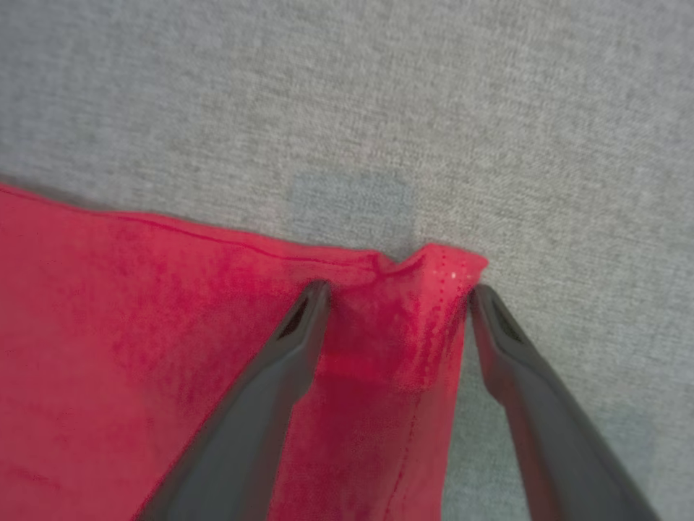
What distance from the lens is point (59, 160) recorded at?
10.1 centimetres

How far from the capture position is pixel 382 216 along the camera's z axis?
0.320 ft

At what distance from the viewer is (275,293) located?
3.94 inches

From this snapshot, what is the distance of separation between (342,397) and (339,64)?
3.63 inches

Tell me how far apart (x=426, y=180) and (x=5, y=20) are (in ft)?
0.404

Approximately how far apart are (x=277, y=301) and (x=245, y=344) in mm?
15

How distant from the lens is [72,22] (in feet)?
0.321

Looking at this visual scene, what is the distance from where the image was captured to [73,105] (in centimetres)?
10.0

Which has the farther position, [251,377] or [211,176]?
[211,176]

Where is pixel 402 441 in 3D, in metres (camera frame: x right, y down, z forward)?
(0.016, 0.053, 0.101)

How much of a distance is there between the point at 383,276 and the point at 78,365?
0.090m

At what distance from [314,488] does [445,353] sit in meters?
0.057

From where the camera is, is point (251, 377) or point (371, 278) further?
point (371, 278)

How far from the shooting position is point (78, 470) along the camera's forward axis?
110 mm

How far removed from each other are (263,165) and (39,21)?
7.2 centimetres

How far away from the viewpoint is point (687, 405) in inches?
3.87

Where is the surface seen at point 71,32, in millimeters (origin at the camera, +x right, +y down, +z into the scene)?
(-74, -61, 98)

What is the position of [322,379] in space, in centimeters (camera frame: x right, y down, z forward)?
(-0.7, 3.4, 10.3)

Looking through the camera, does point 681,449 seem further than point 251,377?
Yes

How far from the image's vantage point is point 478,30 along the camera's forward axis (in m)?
0.092

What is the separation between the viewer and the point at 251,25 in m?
0.095
